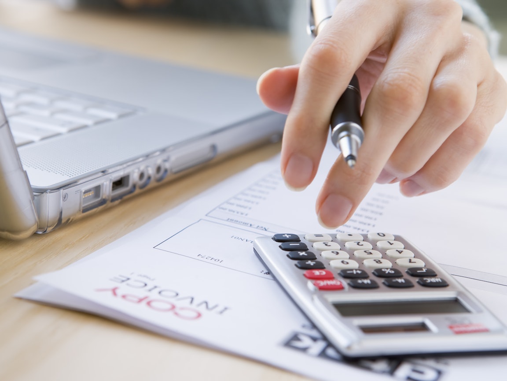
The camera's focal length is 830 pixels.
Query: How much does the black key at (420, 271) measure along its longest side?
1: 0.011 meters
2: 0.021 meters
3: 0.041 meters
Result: 1: 0.011 meters
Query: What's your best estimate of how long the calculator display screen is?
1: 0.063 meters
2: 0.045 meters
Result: 2: 0.045 meters
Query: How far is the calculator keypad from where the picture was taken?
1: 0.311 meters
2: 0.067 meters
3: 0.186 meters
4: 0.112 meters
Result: 1: 0.311 meters
